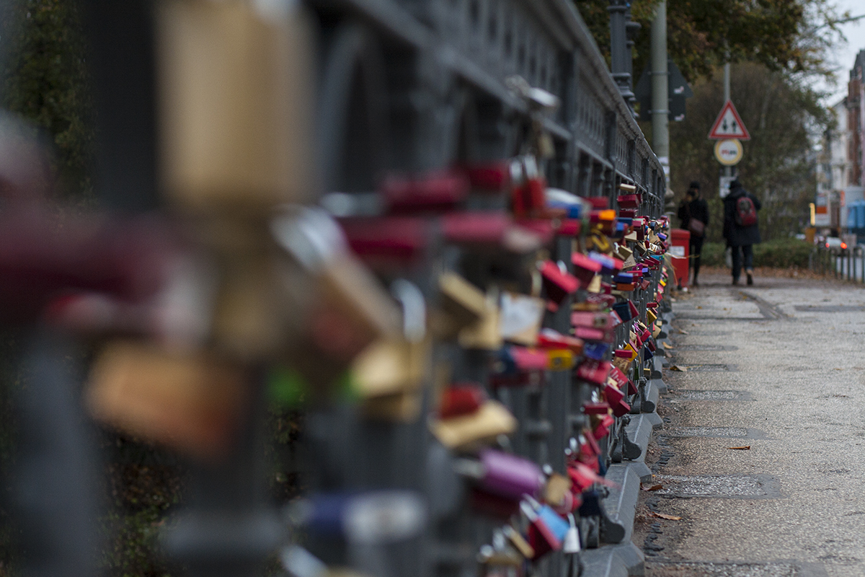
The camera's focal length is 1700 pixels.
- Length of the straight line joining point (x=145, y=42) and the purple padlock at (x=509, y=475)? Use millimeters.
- Looks like 312 mm.
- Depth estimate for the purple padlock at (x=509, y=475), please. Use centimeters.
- 92.2 cm from the camera.
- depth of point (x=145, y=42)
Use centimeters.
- I'd say 77.3 cm.
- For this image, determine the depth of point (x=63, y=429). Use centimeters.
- Roughly 76.3 cm from the viewpoint.
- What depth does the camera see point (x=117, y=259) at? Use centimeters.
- Somewhere near 73.5 cm.
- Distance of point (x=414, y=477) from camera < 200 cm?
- Yes
